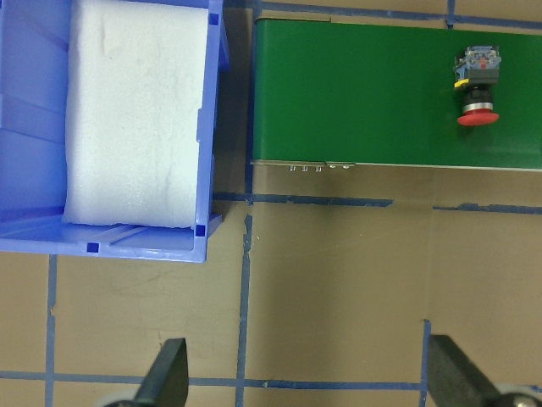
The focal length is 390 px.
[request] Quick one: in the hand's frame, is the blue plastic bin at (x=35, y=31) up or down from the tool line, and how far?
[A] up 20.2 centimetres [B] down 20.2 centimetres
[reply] A
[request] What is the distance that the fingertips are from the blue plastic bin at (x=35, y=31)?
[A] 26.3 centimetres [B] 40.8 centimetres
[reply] B
